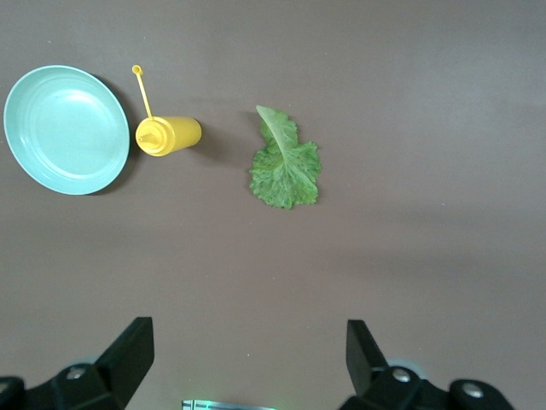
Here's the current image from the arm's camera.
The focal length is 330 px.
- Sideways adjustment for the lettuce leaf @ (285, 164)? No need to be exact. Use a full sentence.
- Measured left/right from the fingertips, the lettuce leaf @ (285, 164) sits 30 millimetres right.
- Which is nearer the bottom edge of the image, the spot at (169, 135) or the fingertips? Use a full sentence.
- The fingertips are nearer the bottom of the image than the spot at (169, 135).
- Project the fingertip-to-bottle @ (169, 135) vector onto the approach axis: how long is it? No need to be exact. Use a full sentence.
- Along the tool axis, the bottle @ (169, 135) sits beyond the tool tip by 250 millimetres.
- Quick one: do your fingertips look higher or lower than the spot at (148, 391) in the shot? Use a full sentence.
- The fingertips are higher in the shot.
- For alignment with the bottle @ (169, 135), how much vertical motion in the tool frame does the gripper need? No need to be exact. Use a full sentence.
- For the arm to point straight at the bottle @ (169, 135), its up/down shift in the gripper's own frame is 117 millimetres up.
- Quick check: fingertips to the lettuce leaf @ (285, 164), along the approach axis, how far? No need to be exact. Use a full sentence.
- The lettuce leaf @ (285, 164) lies ahead of the gripper tips, along the gripper axis, by 365 millimetres.
